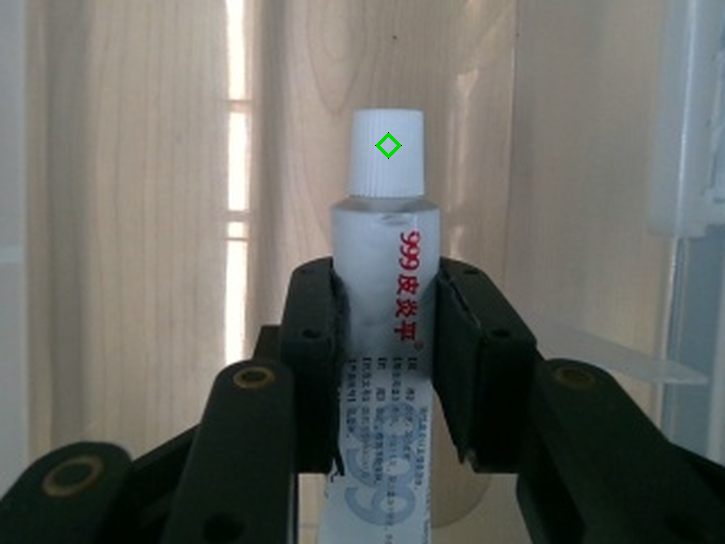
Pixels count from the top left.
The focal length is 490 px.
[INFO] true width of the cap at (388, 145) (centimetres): 1.3
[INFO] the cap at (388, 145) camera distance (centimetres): 8.9
